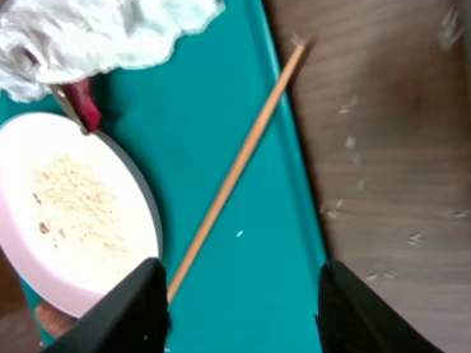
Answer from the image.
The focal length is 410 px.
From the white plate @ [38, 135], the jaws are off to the right as seen in the photo.
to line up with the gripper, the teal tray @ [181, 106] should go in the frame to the right.
